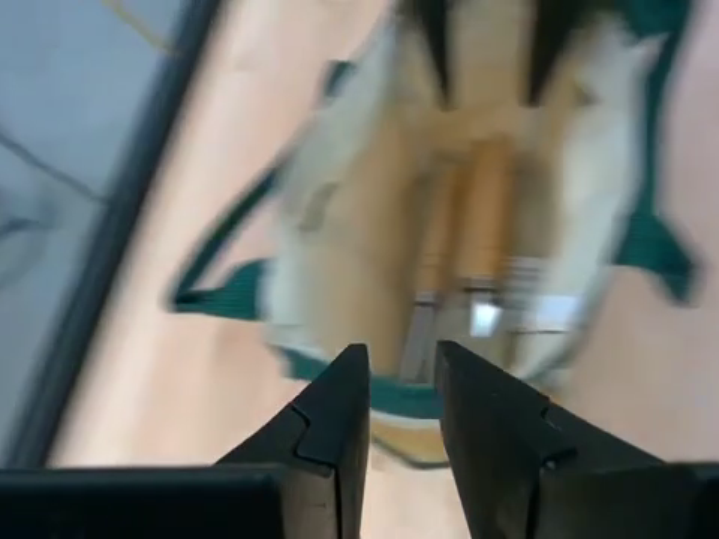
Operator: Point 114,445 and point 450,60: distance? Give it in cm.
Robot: Around 33.2 cm
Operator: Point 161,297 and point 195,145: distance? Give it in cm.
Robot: Around 14.3 cm
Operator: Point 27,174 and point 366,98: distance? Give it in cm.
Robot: Around 223.9 cm
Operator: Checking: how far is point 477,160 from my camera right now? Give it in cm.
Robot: Around 30.1 cm
